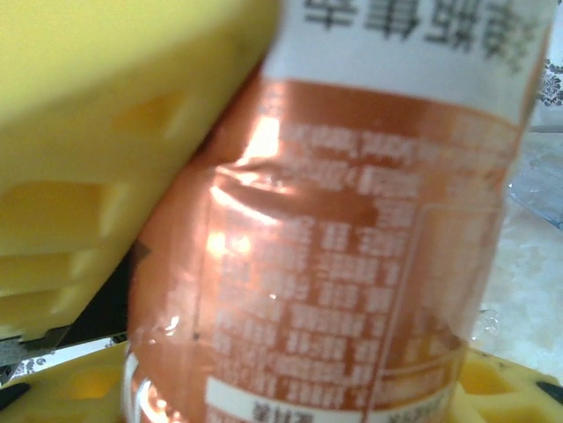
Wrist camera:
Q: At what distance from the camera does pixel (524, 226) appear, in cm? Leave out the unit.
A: 41.1
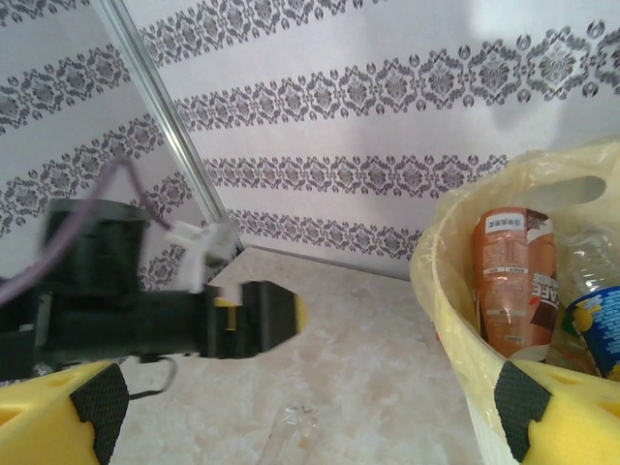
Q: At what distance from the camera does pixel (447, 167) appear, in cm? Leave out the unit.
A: 52.3
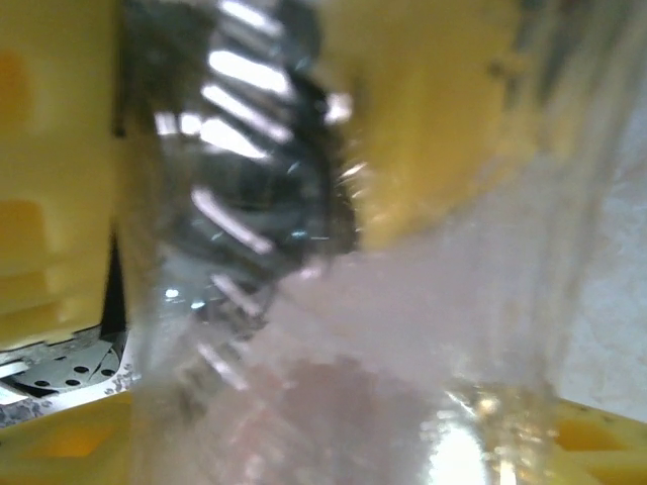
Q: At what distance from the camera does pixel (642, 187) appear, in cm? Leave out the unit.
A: 36.9
